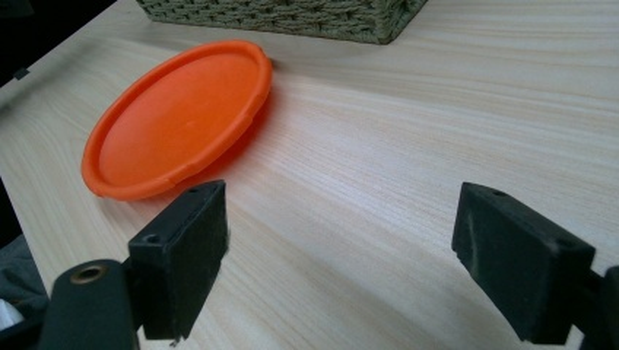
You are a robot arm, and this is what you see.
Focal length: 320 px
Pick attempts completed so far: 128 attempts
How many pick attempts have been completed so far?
128 attempts

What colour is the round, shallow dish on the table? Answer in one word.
Orange

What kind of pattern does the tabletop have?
The tabletop has a pale wood-grain pattern of fine streaks.

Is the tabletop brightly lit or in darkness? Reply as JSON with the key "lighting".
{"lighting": "brightly lit"}

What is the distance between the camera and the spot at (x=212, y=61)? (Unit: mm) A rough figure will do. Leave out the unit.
258

